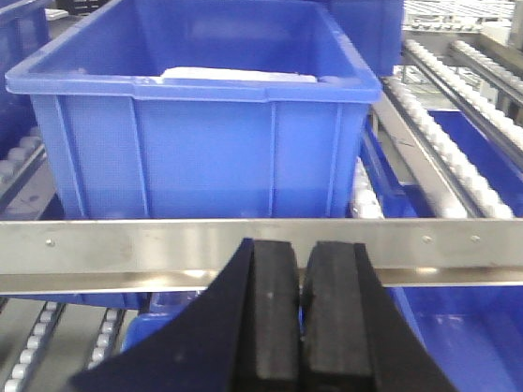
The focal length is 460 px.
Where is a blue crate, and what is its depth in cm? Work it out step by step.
Location: (197, 108)
Edge pixels: (33, 105), (369, 105)
Span in the image = 369 - 33 = 336 px
Physical span: about 32.3 cm
Distance = focal length * physical span / span in the image = 460 * 32.3 / 336 = 44.2 cm
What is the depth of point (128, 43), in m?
0.756
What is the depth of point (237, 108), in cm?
45.4
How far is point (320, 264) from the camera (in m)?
0.106
